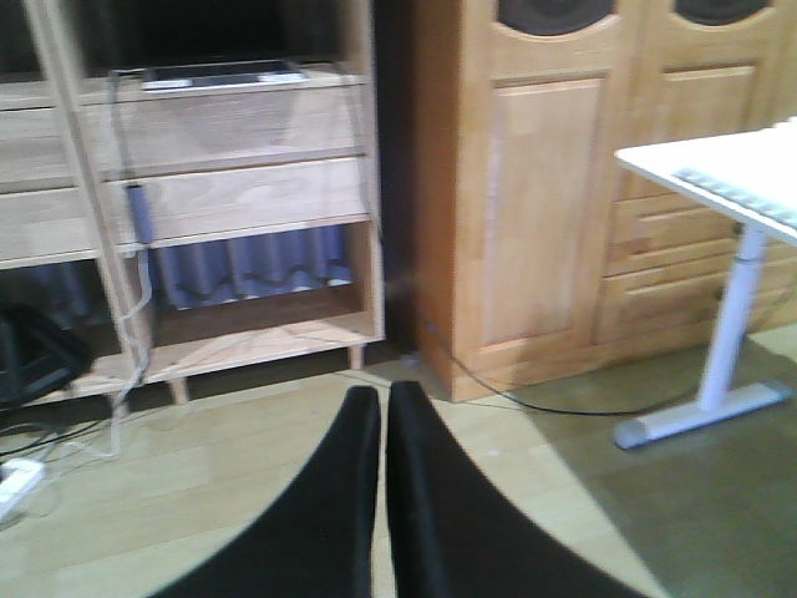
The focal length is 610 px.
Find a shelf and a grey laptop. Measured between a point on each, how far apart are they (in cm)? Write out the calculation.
Shelf: at (235, 198), depth ≈ 131.4 cm
Grey laptop: at (211, 79), depth ≈ 122.0 cm
Offset in the image plane ≈ 22.6 cm
Depth offset = 131.4 − 122.0 = 9.4 cm
Distance = √(offset in the image plane² + depth offset²) = √(22.6² + 9.4²) = 24.5 cm
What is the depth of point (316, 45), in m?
1.557
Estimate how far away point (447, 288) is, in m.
1.413
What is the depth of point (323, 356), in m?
1.709
